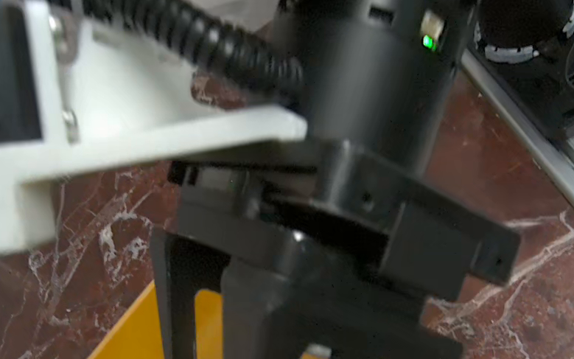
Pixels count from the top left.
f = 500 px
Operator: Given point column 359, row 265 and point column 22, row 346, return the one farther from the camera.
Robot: point column 22, row 346
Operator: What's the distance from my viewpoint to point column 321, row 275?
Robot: 11.2 cm
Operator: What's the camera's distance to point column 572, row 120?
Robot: 36.0 cm
